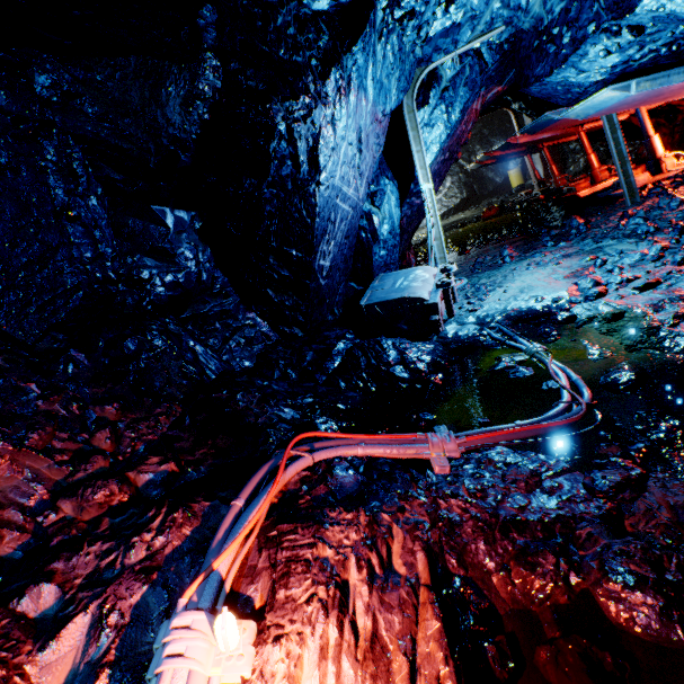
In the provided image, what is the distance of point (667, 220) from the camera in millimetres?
5693

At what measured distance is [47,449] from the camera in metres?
2.25

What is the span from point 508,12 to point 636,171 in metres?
7.21

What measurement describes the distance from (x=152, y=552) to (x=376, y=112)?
5.80 meters

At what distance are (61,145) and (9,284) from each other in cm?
102

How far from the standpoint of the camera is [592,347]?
361 cm

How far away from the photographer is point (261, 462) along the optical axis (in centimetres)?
269

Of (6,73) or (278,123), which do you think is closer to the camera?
(6,73)

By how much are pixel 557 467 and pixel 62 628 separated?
2794mm

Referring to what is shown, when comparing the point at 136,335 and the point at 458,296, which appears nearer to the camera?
the point at 136,335

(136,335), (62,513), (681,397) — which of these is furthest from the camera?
(136,335)

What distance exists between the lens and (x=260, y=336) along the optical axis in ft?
15.9

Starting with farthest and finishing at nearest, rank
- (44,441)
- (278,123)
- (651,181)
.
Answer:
(651,181) → (278,123) → (44,441)

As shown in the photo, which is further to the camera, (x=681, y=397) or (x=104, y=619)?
(x=681, y=397)

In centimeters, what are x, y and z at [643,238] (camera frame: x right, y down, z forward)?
(458, -157, 554)

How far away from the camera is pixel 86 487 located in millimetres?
2157

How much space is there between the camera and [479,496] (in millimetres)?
2218

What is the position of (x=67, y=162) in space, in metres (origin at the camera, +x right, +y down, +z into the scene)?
(-1.96, -1.27, 2.54)

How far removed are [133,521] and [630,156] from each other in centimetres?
1626

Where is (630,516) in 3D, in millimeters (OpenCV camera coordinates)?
(1548, 939, 1959)

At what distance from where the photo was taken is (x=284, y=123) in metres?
3.49

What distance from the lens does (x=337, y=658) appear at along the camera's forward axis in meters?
1.45

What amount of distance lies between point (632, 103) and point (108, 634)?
876 cm
